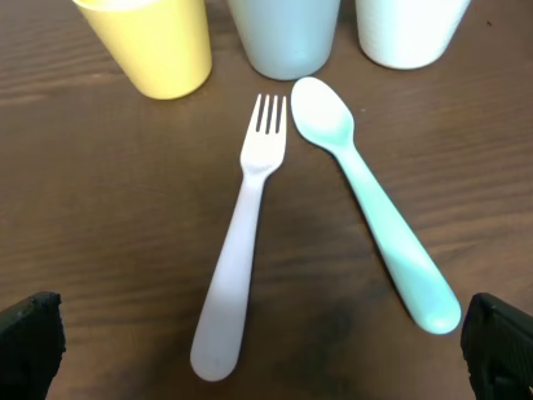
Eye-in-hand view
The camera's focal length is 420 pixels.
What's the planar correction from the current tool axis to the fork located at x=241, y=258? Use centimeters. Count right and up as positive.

-0.8, -6.4

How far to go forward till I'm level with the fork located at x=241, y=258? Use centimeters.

10.2

